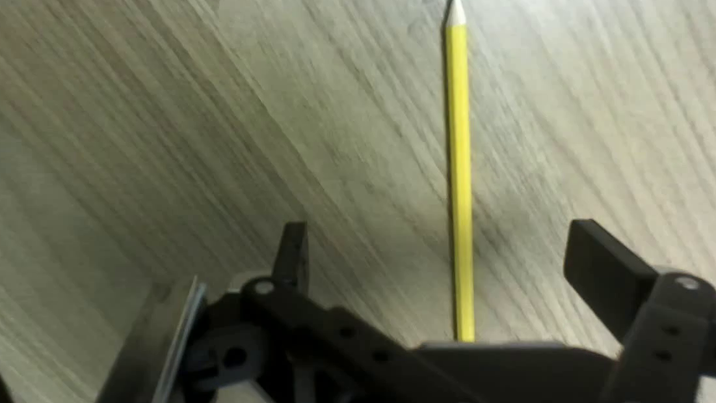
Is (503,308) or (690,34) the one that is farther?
(503,308)

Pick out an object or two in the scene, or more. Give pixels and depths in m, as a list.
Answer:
- pencil (460, 163): 0.195 m

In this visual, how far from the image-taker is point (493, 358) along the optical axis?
9.4 cm

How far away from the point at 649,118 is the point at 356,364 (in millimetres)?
172

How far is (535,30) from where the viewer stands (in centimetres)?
17.9

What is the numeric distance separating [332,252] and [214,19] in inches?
4.17

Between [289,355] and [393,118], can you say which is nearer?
[289,355]

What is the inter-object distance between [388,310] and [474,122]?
0.09 metres

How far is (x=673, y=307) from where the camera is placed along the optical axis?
0.10 metres

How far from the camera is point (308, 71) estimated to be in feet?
0.60

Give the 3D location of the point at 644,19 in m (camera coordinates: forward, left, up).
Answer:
(0.178, -0.108, 0.069)

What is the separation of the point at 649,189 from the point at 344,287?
138 mm

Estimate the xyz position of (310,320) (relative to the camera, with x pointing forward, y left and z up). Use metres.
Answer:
(0.096, 0.010, -0.024)

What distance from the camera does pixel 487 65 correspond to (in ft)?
0.60

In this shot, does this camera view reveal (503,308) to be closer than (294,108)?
No

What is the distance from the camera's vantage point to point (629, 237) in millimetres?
211

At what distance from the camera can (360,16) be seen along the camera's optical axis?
0.18m

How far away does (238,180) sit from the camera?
19.9 cm
